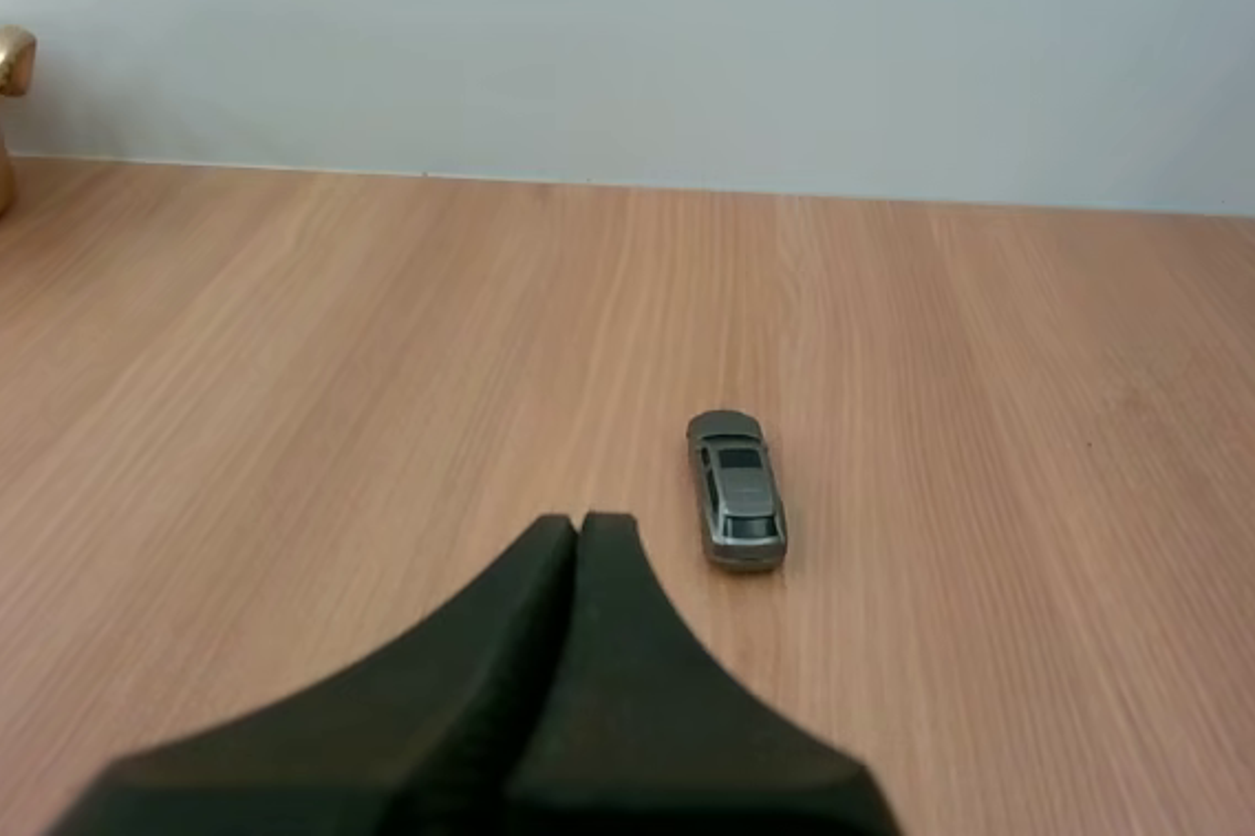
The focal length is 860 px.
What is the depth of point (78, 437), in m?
0.314
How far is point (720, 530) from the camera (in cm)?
26.4
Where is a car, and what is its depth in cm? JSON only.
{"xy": [742, 506], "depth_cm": 26.7}
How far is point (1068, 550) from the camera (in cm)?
28.1
